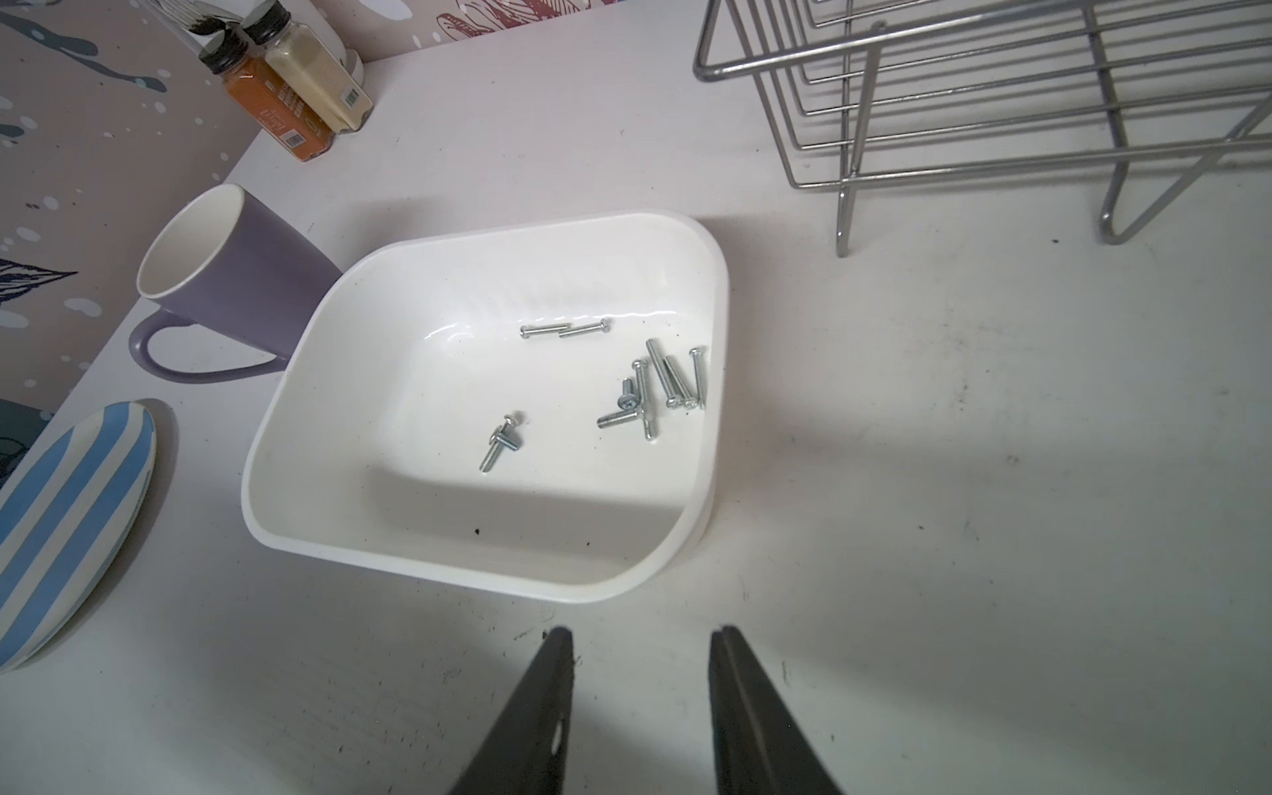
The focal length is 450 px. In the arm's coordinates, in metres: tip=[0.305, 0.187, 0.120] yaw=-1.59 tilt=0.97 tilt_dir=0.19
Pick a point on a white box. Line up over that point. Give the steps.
White box: at (330, 385)
Spot straight below the gripper: (716, 646)
Gap right in the image ≈ -0.212 m
Gap up in the image ≈ 0.125 m
Image right, in the arm's axes = (cos(yaw), sin(yaw)) = (cos(-1.59), sin(-1.59)) = (-0.019, -1.000)
Image up, in the arm's axes = (-sin(yaw), cos(yaw)) = (1.000, -0.019)
Move = gap right * image right + gap up * image up = -0.212 * (-0.019, -1.000) + 0.125 * (1.000, -0.019) = (0.129, 0.210) m
Goal = tip + move = (0.305, 0.187) + (0.129, 0.210) = (0.434, 0.397) m
Distance to move = sqrt(0.129^2 + 0.210^2) = 0.246 m
Already lined up (within 0.02 m)? 0.246 >= 0.02, so no
